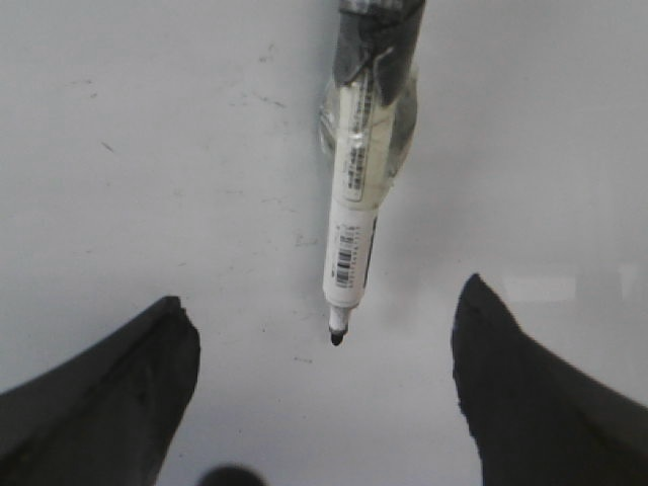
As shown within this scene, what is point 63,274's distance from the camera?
190 millimetres

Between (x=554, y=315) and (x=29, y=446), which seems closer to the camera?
(x=29, y=446)

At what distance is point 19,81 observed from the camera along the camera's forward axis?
6.13 inches

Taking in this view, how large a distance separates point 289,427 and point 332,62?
0.534ft

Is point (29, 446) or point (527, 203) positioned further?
point (527, 203)

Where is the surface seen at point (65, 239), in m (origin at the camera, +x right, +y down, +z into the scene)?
(-0.094, 0.006, 0.182)

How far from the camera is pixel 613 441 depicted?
0.213 ft

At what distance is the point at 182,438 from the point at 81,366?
16.7 cm

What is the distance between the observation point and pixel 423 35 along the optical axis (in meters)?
0.147

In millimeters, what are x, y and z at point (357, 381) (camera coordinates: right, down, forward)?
(14, 68, 214)

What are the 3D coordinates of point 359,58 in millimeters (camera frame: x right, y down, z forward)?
(9, -40, 123)

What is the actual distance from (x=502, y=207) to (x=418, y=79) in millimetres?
54

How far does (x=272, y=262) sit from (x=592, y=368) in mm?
138

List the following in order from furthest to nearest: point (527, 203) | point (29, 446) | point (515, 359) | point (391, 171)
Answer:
1. point (527, 203)
2. point (391, 171)
3. point (515, 359)
4. point (29, 446)

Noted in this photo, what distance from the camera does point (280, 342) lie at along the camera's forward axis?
205mm

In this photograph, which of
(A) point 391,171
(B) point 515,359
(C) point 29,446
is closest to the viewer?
(C) point 29,446

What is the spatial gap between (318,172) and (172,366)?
8.3 cm

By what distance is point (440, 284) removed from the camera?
0.187 metres

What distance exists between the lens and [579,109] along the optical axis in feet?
0.512

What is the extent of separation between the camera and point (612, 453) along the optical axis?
0.210 feet

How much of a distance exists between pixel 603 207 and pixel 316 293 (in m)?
0.106

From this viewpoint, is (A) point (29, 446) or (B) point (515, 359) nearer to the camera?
(A) point (29, 446)

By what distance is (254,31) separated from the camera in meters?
0.148
